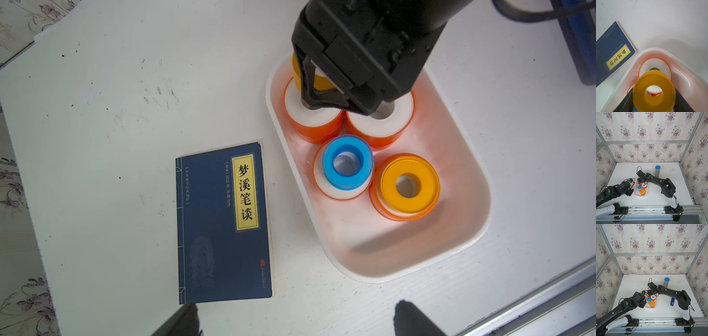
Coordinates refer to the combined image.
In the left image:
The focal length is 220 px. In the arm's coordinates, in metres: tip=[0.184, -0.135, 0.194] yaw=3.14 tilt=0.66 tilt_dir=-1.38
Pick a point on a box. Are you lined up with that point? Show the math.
Box: at (386, 241)
Where the gripper would land if lowered vertically: (326, 258)
Offset right in the picture ≈ 0.071 m
Offset up in the picture ≈ 0.019 m
Picture right, in the arm's axes = (cos(yaw), sin(yaw)) = (cos(3.14), sin(3.14)) = (-1.000, 0.002)
Picture up, in the arm's axes = (-sin(yaw), cos(yaw)) = (-0.002, -1.000)
Move = offset right · picture right + offset up · picture up = 0.071 · (-1.000, 0.002) + 0.019 · (-0.002, -1.000) = (-0.071, -0.019) m
Target = tip + move = (0.184, -0.135) + (-0.071, -0.019) = (0.113, -0.154) m
Distance to move = √((-0.071)² + (-0.019)²) = 0.073 m
Lined up (within 0.02 m)? 0.073 ≥ 0.02, so no
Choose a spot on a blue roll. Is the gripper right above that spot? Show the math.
Blue roll: at (347, 162)
Where the gripper would land if lowered vertically: (326, 258)
Offset right in the picture ≈ 0.029 m
Offset up in the picture ≈ 0.103 m
Picture right, in the arm's axes = (cos(yaw), sin(yaw)) = (cos(3.14), sin(3.14)) = (-1.000, 0.002)
Picture up, in the arm's axes = (-sin(yaw), cos(yaw)) = (-0.002, -1.000)
Move = offset right · picture right + offset up · picture up = 0.029 · (-1.000, 0.002) + 0.103 · (-0.002, -1.000) = (-0.029, -0.103) m
Target = tip + move = (0.184, -0.135) + (-0.029, -0.103) = (0.155, -0.238) m
Distance to move = √((-0.029)² + (-0.103)²) = 0.107 m
Lined up (within 0.02 m)? 0.107 ≥ 0.02, so no
